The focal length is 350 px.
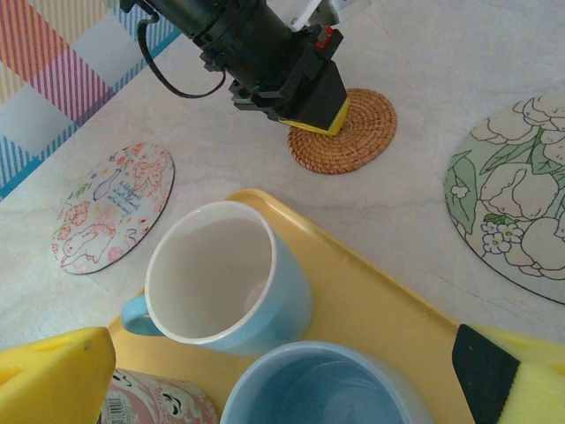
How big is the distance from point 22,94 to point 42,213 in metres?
0.209

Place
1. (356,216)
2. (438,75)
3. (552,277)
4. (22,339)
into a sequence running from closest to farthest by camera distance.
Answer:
(552,277), (356,216), (438,75), (22,339)

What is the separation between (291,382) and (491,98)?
28.5cm

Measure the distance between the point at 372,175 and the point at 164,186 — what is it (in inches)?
9.25

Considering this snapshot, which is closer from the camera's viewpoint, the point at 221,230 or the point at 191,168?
the point at 221,230

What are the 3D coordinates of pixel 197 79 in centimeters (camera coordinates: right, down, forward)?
(-11.6, -19.0, 49.2)

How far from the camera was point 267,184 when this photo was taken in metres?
0.348

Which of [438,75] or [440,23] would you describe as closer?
[438,75]

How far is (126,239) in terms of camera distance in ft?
1.251

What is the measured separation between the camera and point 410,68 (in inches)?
13.89

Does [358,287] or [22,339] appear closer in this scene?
[358,287]

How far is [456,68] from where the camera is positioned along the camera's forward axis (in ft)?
1.085

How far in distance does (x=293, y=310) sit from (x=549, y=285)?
0.163 m

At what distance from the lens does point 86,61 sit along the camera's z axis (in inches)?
22.41

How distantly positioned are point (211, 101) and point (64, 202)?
0.785ft

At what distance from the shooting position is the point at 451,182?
0.900 ft

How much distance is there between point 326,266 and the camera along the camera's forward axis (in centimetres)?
27.6

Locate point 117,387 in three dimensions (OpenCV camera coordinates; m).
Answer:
(-0.082, 0.089, 0.176)

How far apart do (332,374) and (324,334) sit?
30 mm

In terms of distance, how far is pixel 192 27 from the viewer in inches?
9.16

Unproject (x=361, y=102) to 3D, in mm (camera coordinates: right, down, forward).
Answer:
(83, -111, 347)

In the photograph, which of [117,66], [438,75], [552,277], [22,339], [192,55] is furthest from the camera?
[117,66]

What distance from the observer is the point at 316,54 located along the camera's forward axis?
0.815ft
